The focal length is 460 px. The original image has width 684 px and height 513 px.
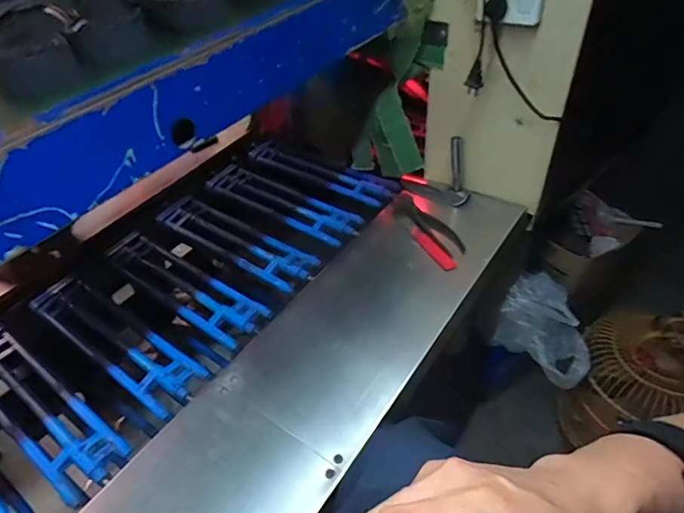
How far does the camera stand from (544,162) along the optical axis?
87.5cm

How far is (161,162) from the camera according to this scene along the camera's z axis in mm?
439

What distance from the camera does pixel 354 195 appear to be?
1.050 m

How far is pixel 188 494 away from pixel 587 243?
5.188 ft

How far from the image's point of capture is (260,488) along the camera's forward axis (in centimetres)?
55.0

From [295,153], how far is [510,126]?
0.548 m

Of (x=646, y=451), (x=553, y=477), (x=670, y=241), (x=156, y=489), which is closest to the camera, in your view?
(x=553, y=477)

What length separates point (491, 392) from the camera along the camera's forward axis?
52.85 inches

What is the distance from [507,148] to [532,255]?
516 millimetres

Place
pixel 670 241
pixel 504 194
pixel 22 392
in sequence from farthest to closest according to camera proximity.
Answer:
pixel 670 241, pixel 504 194, pixel 22 392

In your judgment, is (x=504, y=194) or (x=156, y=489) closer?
(x=156, y=489)

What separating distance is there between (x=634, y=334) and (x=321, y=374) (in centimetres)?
88.9

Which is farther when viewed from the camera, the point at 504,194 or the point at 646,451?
the point at 504,194

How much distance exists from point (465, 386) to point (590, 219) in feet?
2.369

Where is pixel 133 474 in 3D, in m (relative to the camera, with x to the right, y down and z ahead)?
(-0.258, 0.270, 0.576)

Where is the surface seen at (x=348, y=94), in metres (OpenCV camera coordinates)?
(0.013, -0.334, 0.957)

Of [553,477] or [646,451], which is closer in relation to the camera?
[553,477]

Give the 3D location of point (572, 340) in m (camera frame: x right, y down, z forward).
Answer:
(0.558, 0.204, 1.125)

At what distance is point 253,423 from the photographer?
2.012 feet

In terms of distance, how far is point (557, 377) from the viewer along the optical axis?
1051mm

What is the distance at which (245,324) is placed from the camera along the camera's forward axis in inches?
30.84

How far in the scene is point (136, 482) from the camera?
1.872ft

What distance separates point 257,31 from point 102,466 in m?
0.584
